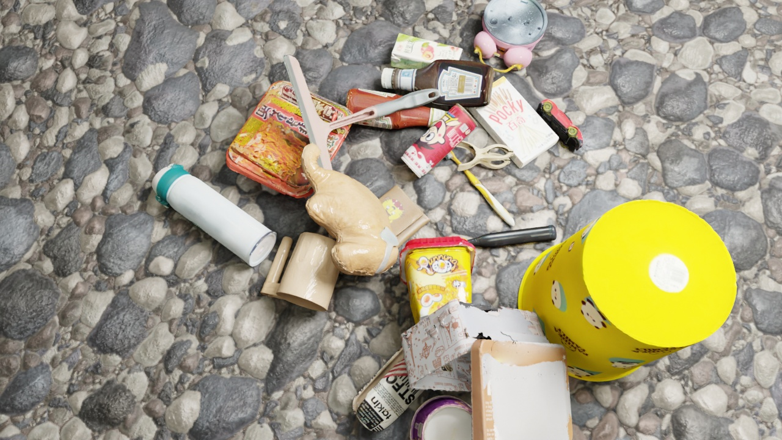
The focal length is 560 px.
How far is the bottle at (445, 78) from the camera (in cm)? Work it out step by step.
Edges: (381, 80), (492, 84)
Physical size: about 19.6 cm
Apparent size = sqrt((492 - 381)^2 + (84 - 80)^2) = 111 px
Depth = focal length * physical size / apparent size = 560 * 19.6 / 111 = 98.9 cm
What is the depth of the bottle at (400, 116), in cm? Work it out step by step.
Edges: (346, 100), (443, 115)
Physical size: about 17.4 cm
Apparent size = sqrt((443 - 346)^2 + (115 - 100)^2) = 98 px
Depth = focal length * physical size / apparent size = 560 * 17.4 / 98 = 99.4 cm
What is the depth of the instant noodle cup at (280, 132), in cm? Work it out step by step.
Edges: (318, 95), (262, 184)
Physical size: about 18.1 cm
Apparent size = sqrt((318 - 262)^2 + (184 - 95)^2) = 105 px
Depth = focal length * physical size / apparent size = 560 * 18.1 / 105 = 96.5 cm
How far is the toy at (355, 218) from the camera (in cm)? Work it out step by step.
Edges: (309, 143), (378, 273)
Physical size: about 22.7 cm
Apparent size = sqrt((378 - 309)^2 + (273 - 143)^2) = 147 px
Depth = focal length * physical size / apparent size = 560 * 22.7 / 147 = 86.5 cm
